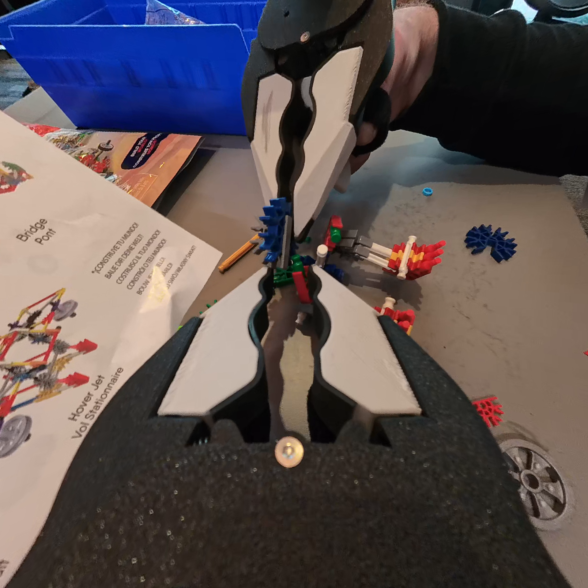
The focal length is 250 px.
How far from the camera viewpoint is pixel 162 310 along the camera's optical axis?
9.5 centimetres

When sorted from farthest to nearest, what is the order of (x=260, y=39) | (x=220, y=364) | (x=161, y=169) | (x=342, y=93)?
(x=161, y=169), (x=260, y=39), (x=342, y=93), (x=220, y=364)

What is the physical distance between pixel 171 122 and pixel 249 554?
411mm

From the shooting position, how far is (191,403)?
6.4 cm

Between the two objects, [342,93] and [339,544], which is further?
[342,93]

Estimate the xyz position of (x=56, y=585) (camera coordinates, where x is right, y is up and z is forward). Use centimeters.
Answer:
(-3.5, -4.3, 3.6)

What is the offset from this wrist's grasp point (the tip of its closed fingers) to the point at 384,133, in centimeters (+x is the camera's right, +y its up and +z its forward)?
(5.7, 8.7, 0.5)

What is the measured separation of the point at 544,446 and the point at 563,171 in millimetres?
263

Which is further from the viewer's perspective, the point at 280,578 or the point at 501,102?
the point at 501,102

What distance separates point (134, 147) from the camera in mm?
283

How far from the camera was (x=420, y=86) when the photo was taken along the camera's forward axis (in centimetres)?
19.2

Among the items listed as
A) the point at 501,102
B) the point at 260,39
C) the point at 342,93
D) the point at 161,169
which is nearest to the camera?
the point at 342,93

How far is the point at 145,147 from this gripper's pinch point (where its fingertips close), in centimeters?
25.9

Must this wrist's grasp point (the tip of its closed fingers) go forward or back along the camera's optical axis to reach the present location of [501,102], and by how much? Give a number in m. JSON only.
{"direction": "forward", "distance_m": 0.050}

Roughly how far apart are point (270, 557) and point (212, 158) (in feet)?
1.125

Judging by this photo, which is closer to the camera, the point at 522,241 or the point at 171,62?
the point at 522,241

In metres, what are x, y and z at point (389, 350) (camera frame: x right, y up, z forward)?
(0.031, -0.018, 0.080)

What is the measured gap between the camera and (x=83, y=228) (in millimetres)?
87

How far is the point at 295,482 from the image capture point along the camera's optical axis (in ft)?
0.155

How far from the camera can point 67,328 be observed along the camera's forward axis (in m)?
0.078

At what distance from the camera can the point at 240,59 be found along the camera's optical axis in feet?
0.796

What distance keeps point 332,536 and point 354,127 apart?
15.7cm

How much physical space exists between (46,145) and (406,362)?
0.143m

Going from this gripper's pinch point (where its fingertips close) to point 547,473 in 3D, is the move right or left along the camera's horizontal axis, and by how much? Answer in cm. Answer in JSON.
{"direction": "right", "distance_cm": 13.9}

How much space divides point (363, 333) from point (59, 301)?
10.0 cm

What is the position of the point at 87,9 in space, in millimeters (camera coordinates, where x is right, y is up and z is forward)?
(-291, 400, 347)

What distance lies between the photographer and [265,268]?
0.126 metres
